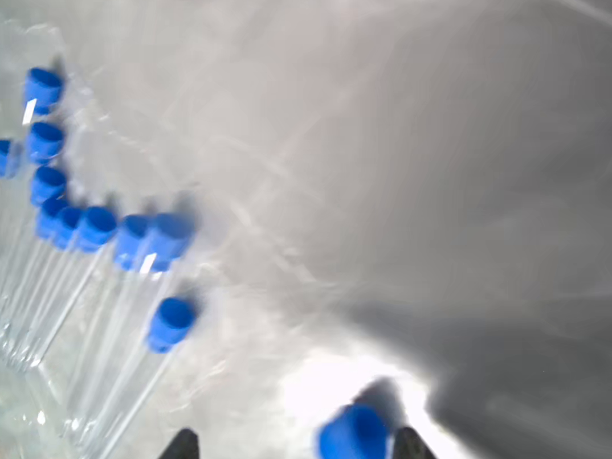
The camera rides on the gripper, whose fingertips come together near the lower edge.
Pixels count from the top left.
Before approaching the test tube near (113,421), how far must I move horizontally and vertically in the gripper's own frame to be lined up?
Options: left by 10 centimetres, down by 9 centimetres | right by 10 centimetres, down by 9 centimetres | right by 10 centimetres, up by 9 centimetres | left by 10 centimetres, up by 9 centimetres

left by 10 centimetres, down by 9 centimetres

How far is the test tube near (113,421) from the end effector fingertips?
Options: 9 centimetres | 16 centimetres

16 centimetres

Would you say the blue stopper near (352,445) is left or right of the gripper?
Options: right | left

right

